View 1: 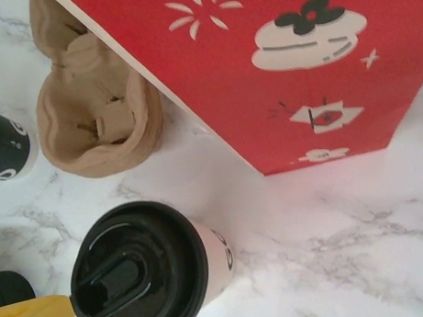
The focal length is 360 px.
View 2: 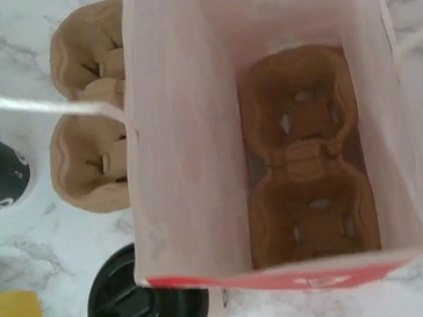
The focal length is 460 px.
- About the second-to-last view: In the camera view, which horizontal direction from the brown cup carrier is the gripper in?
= right
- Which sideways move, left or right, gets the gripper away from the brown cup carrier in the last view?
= left
